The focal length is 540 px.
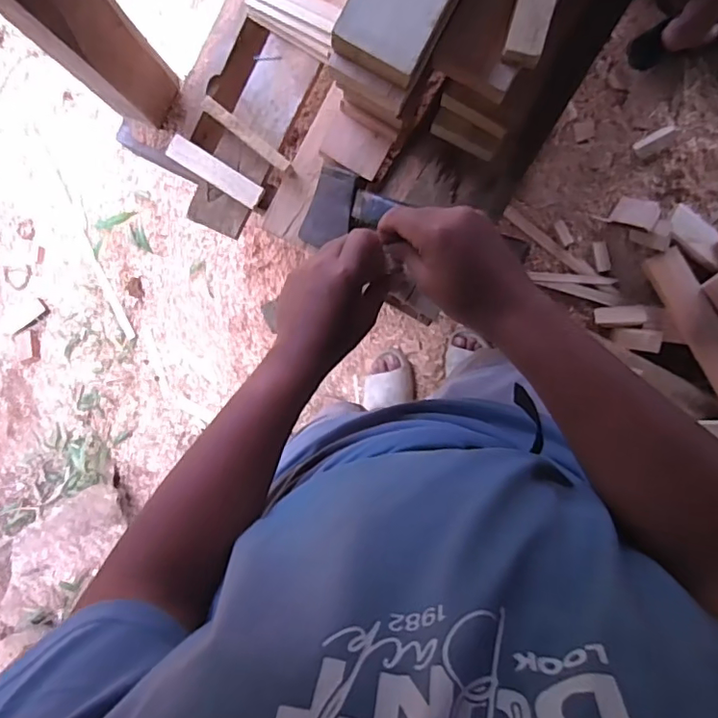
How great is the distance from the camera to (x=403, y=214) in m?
0.452

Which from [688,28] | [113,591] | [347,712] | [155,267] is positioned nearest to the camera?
[347,712]

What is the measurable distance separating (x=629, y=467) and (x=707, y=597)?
89 mm

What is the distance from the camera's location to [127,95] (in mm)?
630

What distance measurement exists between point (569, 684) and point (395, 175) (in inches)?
24.25

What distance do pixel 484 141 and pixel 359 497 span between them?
1.481 feet

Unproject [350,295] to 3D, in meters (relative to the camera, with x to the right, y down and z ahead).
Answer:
(-0.008, -0.060, 0.512)

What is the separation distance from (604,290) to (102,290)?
1.506 metres

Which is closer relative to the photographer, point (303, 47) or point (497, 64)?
point (497, 64)

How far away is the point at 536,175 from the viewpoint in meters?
1.379

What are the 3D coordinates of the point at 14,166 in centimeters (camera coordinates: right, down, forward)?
(-119.7, -67.1, 188.3)

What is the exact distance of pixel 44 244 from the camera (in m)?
1.861

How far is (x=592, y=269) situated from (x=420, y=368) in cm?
49.7

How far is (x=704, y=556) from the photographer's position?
13.48 inches

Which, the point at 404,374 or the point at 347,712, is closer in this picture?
the point at 347,712

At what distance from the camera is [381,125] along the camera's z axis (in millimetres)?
656

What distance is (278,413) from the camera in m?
0.493

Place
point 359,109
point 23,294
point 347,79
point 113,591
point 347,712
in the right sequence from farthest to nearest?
point 23,294
point 359,109
point 347,79
point 113,591
point 347,712

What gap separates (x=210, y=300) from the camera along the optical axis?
1587mm

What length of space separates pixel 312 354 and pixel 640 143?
122.4 centimetres

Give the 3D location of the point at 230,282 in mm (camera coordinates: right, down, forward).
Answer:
(-352, -210, 1483)

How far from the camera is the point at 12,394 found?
183.0 centimetres

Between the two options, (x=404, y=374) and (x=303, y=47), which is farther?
(x=404, y=374)
